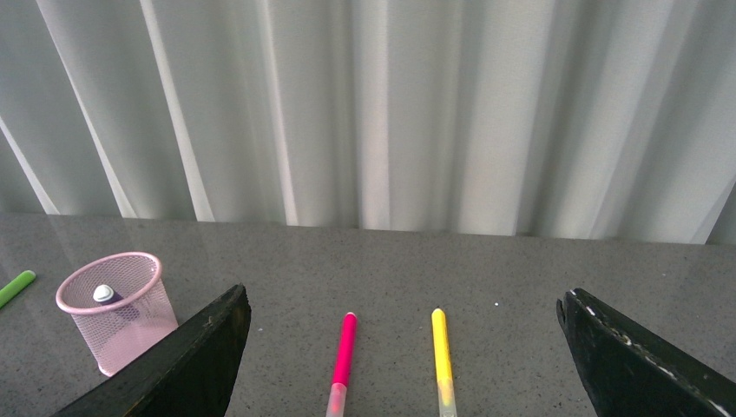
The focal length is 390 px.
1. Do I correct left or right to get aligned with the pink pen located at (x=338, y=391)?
left
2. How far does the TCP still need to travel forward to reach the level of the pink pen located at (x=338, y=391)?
12.9 centimetres
